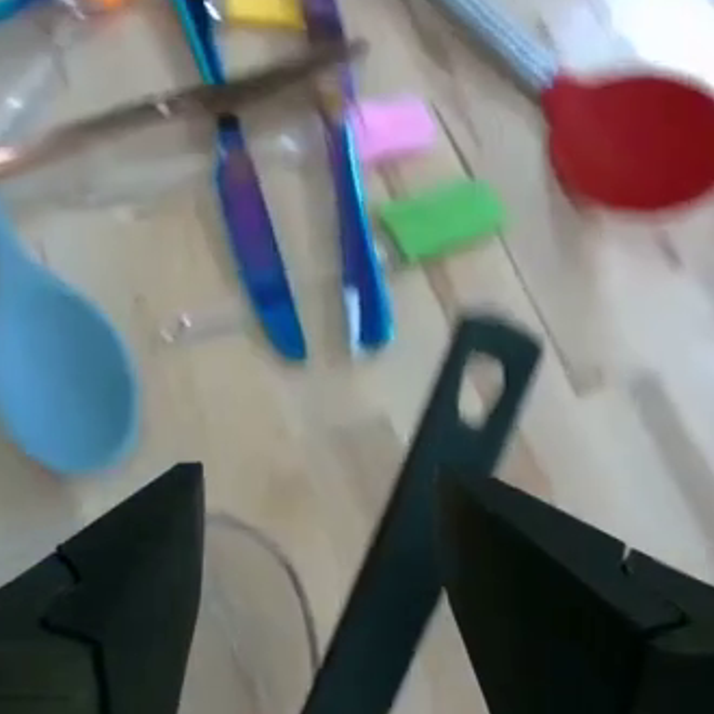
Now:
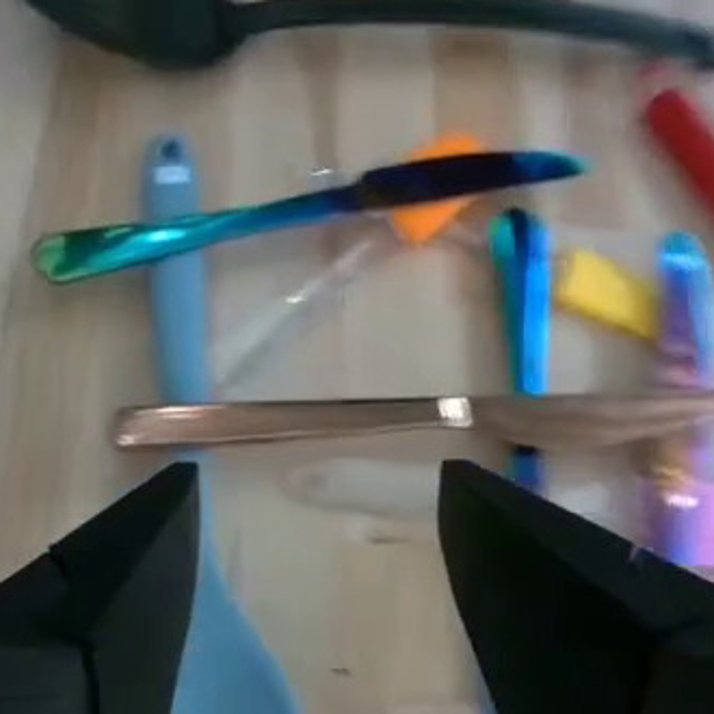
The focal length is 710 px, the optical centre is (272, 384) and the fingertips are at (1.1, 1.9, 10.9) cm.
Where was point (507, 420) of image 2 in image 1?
[208, 103]
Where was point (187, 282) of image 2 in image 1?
out of view
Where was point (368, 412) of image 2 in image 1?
[106, 127]
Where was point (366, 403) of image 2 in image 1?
[102, 122]
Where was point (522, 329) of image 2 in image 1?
[206, 44]
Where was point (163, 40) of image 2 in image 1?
out of view
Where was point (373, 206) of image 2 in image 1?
out of view
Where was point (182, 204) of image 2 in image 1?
out of view
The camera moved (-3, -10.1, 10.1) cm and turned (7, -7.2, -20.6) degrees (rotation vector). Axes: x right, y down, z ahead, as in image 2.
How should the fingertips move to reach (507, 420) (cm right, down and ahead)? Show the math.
Same point in image 1: (208, 103)
Lens distortion: small
Corrected for the turn = (208, 103) rotated by (-7, 7.2, 20.6) degrees = (381, 208)
Shift in y = 208 - 420 = -212 px
Pixels from centre = 208 - 384 = -176 px
Depth = (focal length × move down - pixels from centre × move ahead) / shift = (710 × (-10.1) - (-176) × 10.1) / (-212) = (-7171 - (-1777.6)) / (-212) = -5393.4 / (-212) = 25.4 cm
Right of the camera = (x - centre x) × depth / focal length = (507 - 272) × 25.4 / 710 = 8.4 cm
Down from the camera = (y - centre y) × depth / focal length = (420 - 384) × 25.4 / 710 = 1.3 cm
Offset = (right, down, depth) - fingertips = (8.4, 1.3, 25.4) - (1.1, 1.9, 10.9) = (7.3, -0.6, 14.5) cm
Between the fingers? no
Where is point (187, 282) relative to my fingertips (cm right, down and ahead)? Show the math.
Same point in image 1: out of view, so can't triangulate
Estimated depth ≈ 25.7 cm
Right of the camera = (x - centre x) × depth / focal length = (187 - 272) × 25.7 / 710 = -3.1 cm
Down from the camera = (y - centre y) × depth / focal length = (282 - 384) × 25.7 / 710 = -3.7 cm
Offset = (right, down, depth) - fingertips = (-3.1, -3.7, 25.7) - (1.1, 1.9, 10.9) = (-4.2, -5.6, 14.8) cm
Between the fingers? no
